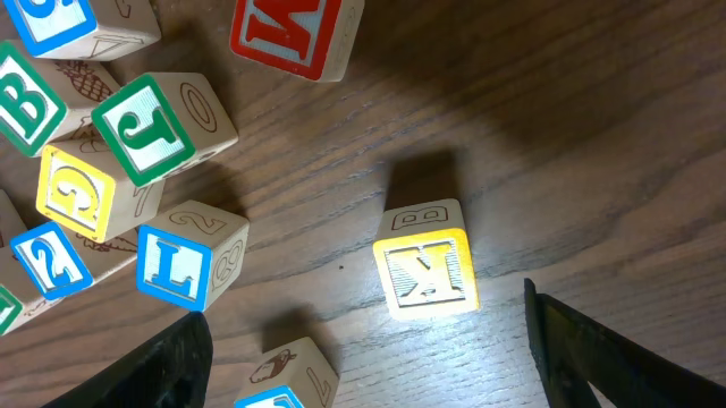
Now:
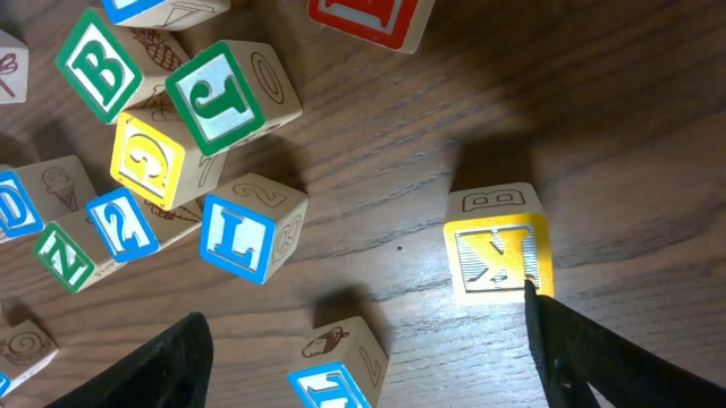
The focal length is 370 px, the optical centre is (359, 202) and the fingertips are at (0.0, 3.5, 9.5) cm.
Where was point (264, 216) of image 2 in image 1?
[201, 244]
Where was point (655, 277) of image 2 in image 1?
[573, 279]
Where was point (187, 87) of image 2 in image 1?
[114, 119]
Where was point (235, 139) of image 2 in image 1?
[167, 169]
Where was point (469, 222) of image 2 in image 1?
[396, 240]
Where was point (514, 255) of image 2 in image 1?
[440, 269]
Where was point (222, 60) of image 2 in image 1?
[149, 92]
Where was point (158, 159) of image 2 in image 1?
[87, 191]
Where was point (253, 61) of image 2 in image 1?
[182, 92]
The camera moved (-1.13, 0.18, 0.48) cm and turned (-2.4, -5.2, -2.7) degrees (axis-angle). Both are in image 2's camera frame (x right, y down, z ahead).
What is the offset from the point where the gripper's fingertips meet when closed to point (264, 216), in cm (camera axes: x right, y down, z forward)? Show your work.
Same point in image 1: (201, 244)
Lens distortion: small
Corrected for the turn = (201, 244) rotated by (2.4, 5.2, 2.7) degrees = (238, 221)
Disparity in x = 238 - 264 = -26 px
Pixels from centre = 238 - 359 = -121 px
Depth = (focal length * move right - pixels from centre * move ahead) / disparity = (370 * (-1.13) - (-121) * 0.48) / (-26) = (-418.1 - (-58.08)) / (-26) = -360.02 / (-26) = 13.8 cm
Right of the camera = (x - centre x) * depth / focal length = (264 - 359) * 13.8 / 370 = -3.5 cm
Down from the camera = (y - centre y) * depth / focal length = (216 - 202) * 13.8 / 370 = 0.5 cm
Offset = (right, down, depth) - fingertips = (-3.5, 0.5, 13.8) - (0.0, 3.5, 9.5) = (-3.5, -3.0, 4.3) cm
Between the fingers? no
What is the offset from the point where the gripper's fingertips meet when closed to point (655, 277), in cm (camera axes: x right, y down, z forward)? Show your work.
Same point in image 1: (573, 279)
Lens distortion: small
Corrected for the turn = (573, 279) rotated by (2.4, 5.2, 2.7) degrees = (614, 278)
Disparity in x = 614 - 655 = -41 px
Pixels from centre = 614 - 359 = 255 px
Depth = (focal length * move right - pixels from centre * move ahead) / disparity = (370 * (-1.13) - 255 * 0.48) / (-41) = (-418.1 - 122.4) / (-41) = -540.5 / (-41) = 13.2 cm
Right of the camera = (x - centre x) * depth / focal length = (655 - 359) * 13.2 / 370 = 10.6 cm
Down from the camera = (y - centre y) * depth / focal length = (277 - 202) * 13.2 / 370 = 2.7 cm
Offset = (right, down, depth) - fingertips = (10.6, 2.7, 13.2) - (0.0, 3.5, 9.5) = (10.6, -0.8, 3.7) cm
Between the fingers? no
